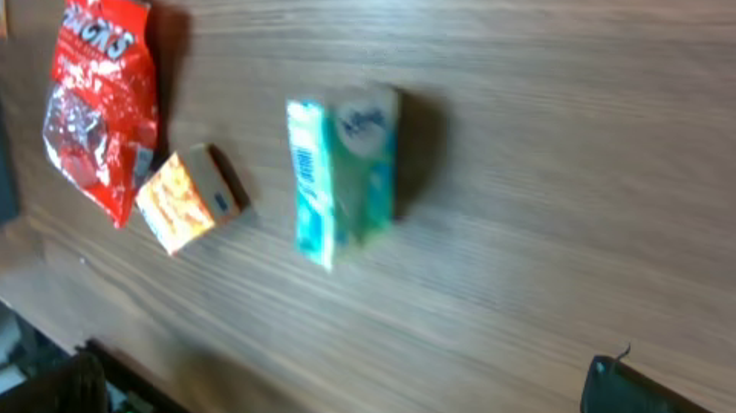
Which of these is tinier in real life, the red snack packet or the green-and-white tissue pack?
Answer: green-and-white tissue pack
Moving the red snack packet horizontally to reach the green-and-white tissue pack: right or left?
Answer: right
is the green-and-white tissue pack farther from the camera than the red snack packet or closer? one word please
Answer: closer
